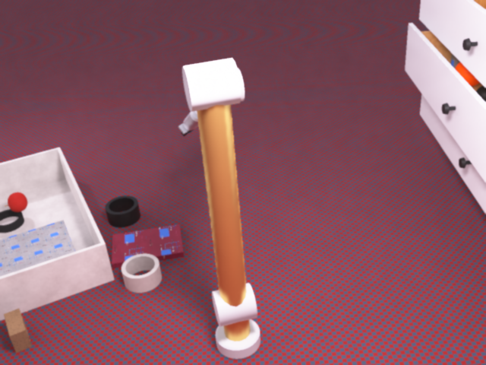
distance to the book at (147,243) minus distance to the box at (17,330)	0.30 m
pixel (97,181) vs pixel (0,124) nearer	pixel (97,181)
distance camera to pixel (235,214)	1.09 m
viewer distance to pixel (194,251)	1.61 m
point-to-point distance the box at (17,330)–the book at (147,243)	0.42 m
